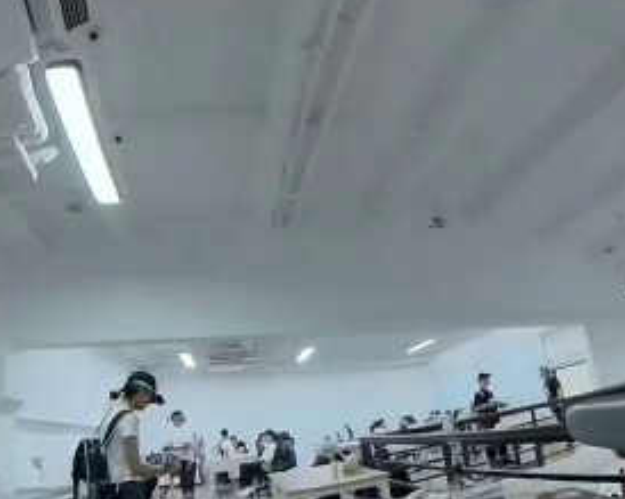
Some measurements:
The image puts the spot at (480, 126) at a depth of 3.18 m.
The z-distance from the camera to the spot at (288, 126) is 2.97 m.
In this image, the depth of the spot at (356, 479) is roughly 2.17 m.
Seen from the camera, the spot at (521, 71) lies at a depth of 2.63 m.
